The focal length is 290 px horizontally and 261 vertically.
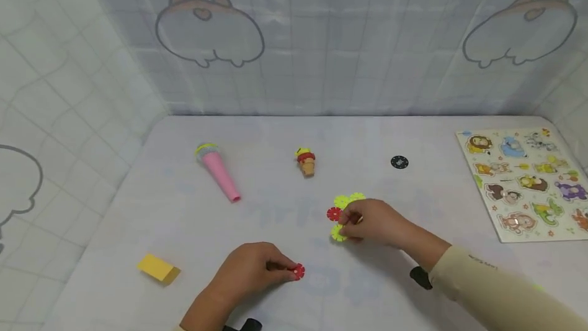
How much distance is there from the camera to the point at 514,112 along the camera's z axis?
0.678 meters

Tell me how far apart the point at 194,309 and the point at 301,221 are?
9.26 inches

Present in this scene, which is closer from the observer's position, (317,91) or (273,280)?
(273,280)

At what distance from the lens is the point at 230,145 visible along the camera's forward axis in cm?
71.2

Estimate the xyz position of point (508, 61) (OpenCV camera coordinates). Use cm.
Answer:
(46.8, -25.0, 58.0)

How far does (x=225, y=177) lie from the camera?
62.6cm

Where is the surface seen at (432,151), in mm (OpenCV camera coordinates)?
(317, -37, 629)

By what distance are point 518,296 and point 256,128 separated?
2.045 feet

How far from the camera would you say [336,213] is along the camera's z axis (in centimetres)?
57.0

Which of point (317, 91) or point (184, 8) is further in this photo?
point (317, 91)

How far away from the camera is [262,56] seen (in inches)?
24.12

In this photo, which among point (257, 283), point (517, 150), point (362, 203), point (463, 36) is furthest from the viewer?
point (517, 150)

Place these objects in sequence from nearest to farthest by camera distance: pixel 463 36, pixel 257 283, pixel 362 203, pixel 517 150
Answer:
pixel 257 283, pixel 362 203, pixel 463 36, pixel 517 150

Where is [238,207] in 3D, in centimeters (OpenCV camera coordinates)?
(-11.1, 9.3, 60.1)

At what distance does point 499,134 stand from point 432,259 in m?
0.441

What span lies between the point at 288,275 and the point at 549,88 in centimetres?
73.0

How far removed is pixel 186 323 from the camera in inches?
15.88

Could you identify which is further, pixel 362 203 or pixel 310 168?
pixel 310 168

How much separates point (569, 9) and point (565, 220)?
432mm

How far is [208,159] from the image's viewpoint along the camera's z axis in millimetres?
648

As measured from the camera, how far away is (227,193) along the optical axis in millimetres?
611

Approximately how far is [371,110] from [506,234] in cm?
41.9

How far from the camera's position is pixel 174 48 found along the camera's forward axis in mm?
622
